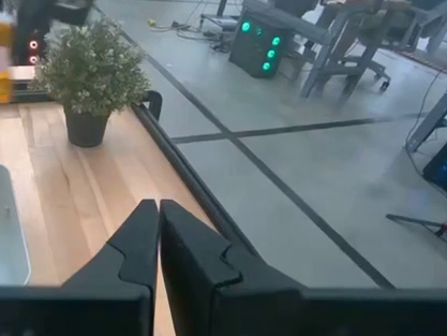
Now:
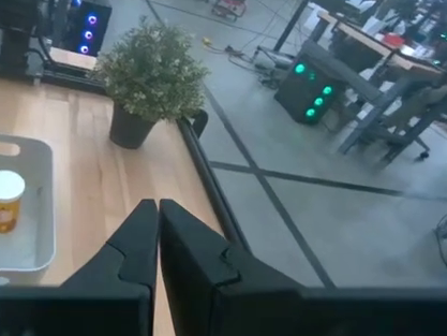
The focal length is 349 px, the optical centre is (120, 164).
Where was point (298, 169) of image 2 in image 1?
[267, 122]
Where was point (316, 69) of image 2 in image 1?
[261, 23]
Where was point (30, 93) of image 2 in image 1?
out of view
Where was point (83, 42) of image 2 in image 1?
[29, 53]
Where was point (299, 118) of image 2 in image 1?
[257, 74]
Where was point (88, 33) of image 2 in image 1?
[33, 43]
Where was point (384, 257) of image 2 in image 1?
[365, 184]
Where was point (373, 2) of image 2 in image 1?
out of view
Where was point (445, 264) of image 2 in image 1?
[420, 176]
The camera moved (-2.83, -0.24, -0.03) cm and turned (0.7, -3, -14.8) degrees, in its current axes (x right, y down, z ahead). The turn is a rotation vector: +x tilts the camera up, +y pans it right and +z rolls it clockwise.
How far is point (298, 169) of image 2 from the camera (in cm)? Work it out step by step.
In image 1: (267, 122)
Lens distortion: small
With the camera's turn undone = (267, 122) rotated by (-0.7, 3, 14.8) degrees = (294, 168)
Disparity in x = 294 − 298 = -4 px, too small to triangulate
Estimated depth ≈ 267.2 cm
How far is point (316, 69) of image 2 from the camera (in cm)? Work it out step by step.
In image 1: (261, 23)
Lens distortion: small
With the camera's turn undone = (261, 23) rotated by (-0.7, 3, 14.8) degrees = (314, 68)
Disparity in x = 314 − 316 = -2 px, too small to triangulate
Estimated depth ≈ 328.2 cm
